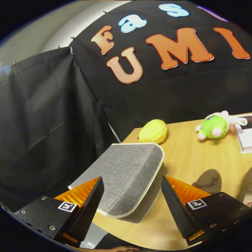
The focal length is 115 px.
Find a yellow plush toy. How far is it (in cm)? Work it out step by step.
Location: (153, 131)
Edge pixels: (140, 129), (167, 132)
Apparent size = sqrt((167 - 140)^2 + (132 - 129)^2) = 27 px
True size ≈ 13.9 cm
Distance = focal length * true size / apparent size = 115 * 13.9 / 27 = 59.2 cm
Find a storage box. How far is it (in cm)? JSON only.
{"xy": [122, 175], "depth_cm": 24.8}
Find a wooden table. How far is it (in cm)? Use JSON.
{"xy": [202, 157], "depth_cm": 36.2}
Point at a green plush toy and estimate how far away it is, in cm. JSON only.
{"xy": [214, 126], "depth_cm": 34.7}
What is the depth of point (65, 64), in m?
0.818
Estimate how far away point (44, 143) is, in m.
0.713
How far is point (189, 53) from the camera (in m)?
0.448
